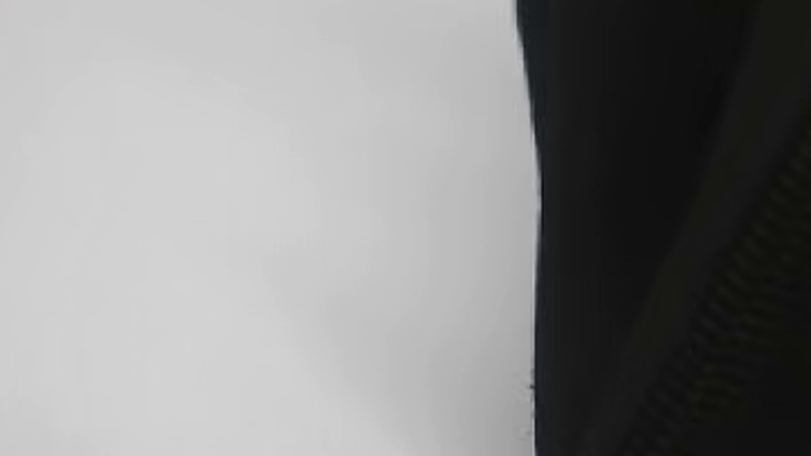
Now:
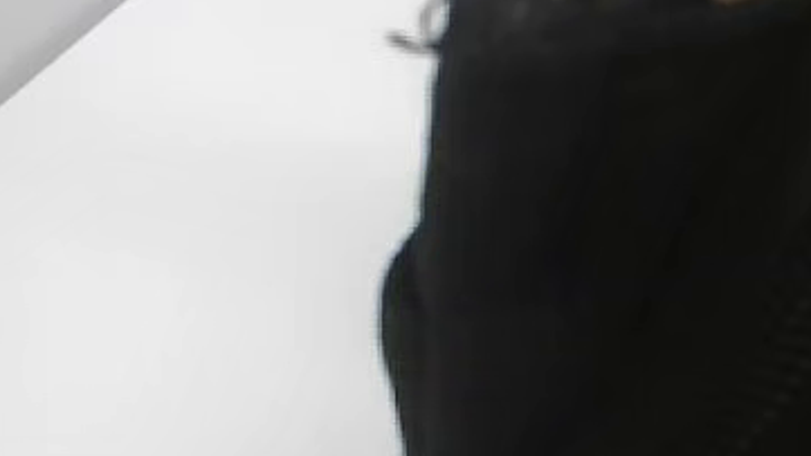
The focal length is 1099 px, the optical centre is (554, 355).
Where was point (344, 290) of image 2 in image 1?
[487, 20]
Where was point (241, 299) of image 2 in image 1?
[390, 27]
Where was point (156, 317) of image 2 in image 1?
[312, 41]
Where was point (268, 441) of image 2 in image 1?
[416, 154]
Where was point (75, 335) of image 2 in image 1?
[240, 56]
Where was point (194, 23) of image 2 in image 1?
out of view
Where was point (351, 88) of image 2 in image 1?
out of view
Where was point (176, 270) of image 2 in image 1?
out of view
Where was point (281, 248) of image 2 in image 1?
out of view
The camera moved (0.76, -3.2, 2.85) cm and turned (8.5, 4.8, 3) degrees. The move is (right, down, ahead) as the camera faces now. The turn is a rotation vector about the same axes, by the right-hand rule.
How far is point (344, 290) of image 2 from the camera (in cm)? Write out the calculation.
In image 1: (487, 20)
Lens distortion: small
Corrected for the turn = (487, 20) rotated by (-8.5, -4.8, -3) degrees = (385, 196)
Shift in y = 196 - 290 = -94 px
Pixels from centre = 196 - 355 = -159 px
Depth = (focal length · move down - pixels from centre · move ahead) / shift = (1099 · (-3.2) - (-159) · 2.85) / (-94) = (-3516.8 - (-453.15)) / (-94) = -3063.65 / (-94) = 32.6 cm
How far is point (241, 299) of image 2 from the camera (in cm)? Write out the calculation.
In image 1: (390, 27)
Lens distortion: small
Corrected for the turn = (390, 27) rotated by (-8.5, -4.8, -3) degrees = (289, 206)
Shift in y = 206 - 299 = -93 px
Pixels from centre = 206 - 355 = -149 px
Depth = (focal length · move down - pixels from centre · move ahead) / shift = (1099 · (-3.2) - (-149) · 2.85) / (-93) = (-3516.8 - (-424.65)) / (-93) = -3092.15 / (-93) = 33.2 cm
